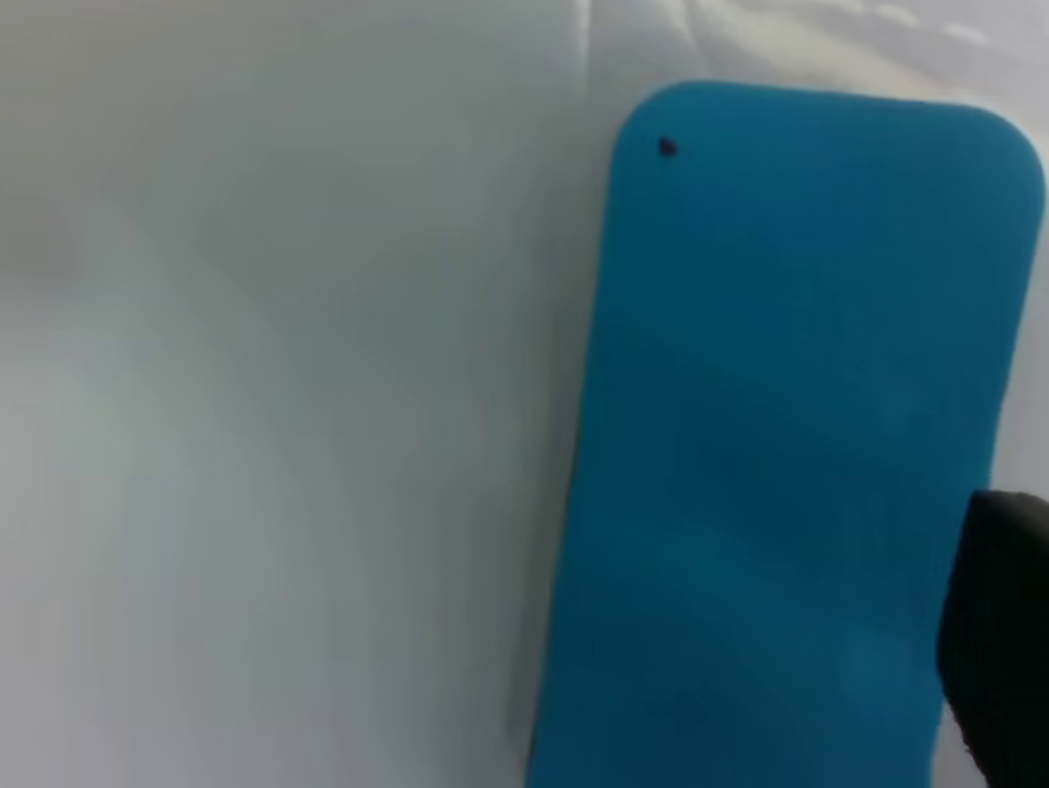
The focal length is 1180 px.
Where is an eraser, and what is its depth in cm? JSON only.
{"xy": [798, 437], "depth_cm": 13.9}
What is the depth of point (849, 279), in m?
0.137
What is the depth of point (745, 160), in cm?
14.0
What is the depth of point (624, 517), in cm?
14.5
